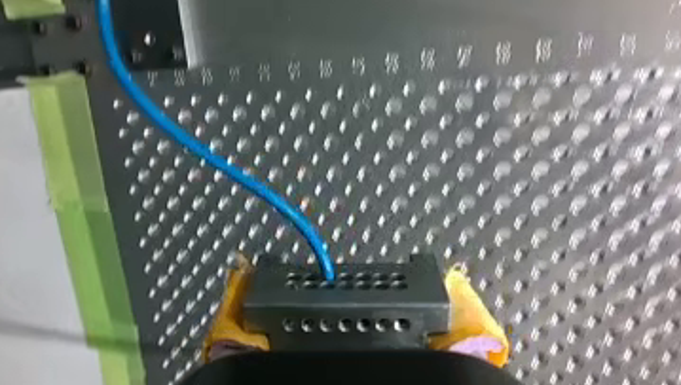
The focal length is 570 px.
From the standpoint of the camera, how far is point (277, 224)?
0.375m

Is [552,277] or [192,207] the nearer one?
[552,277]

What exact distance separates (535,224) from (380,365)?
0.267 meters

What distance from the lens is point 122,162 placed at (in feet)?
1.310

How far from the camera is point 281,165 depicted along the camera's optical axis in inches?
14.32

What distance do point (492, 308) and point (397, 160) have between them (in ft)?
0.352

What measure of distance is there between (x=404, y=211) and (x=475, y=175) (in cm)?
4.7

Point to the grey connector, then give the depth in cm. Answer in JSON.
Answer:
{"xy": [346, 300], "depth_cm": 11.0}

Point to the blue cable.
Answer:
(207,156)

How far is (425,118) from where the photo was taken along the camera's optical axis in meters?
0.329

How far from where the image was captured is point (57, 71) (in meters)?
0.395

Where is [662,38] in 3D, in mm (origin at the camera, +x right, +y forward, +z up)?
(157, 284, 75)

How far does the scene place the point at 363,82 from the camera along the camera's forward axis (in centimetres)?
33.4

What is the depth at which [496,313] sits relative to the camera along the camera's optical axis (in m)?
0.347

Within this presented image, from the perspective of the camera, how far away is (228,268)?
0.396 m

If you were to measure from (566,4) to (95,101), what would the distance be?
0.299 m

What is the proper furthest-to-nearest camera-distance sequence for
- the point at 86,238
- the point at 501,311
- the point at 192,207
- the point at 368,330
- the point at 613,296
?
1. the point at 86,238
2. the point at 192,207
3. the point at 501,311
4. the point at 613,296
5. the point at 368,330

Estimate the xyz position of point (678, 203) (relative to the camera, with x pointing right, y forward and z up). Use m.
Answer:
(0.176, 0.301, -0.006)

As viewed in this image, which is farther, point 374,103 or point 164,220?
point 164,220
